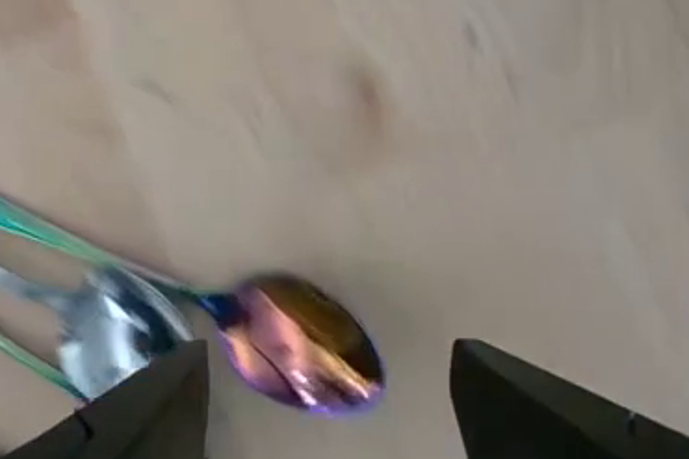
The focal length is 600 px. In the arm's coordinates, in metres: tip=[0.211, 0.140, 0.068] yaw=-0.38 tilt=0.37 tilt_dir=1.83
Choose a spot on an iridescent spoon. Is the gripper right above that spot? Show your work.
Iridescent spoon: pixel (301, 342)
Going straight down, the gripper lands at: (360, 308)
Gap right in the picture ≈ -0.014 m
Gap up in the picture ≈ -0.008 m
Picture right, in the arm's axes = (cos(yaw), sin(yaw)) = (cos(-0.38), sin(-0.38)) = (0.929, -0.371)
Picture up, in the arm's axes = (-sin(yaw), cos(yaw)) = (0.371, 0.929)
Move = gap right · picture right + gap up · picture up = -0.014 · (0.929, -0.371) + (-0.008) · (0.371, 0.929) = (-0.016, -0.002) m
New position = tip + move = (0.211, 0.140) + (-0.016, -0.002) = (0.195, 0.138) m
Length of the move = √((-0.016)² + (-0.002)²) = 0.016 m
Lined up (within 0.02 m)? 0.016 < 0.02, so yes
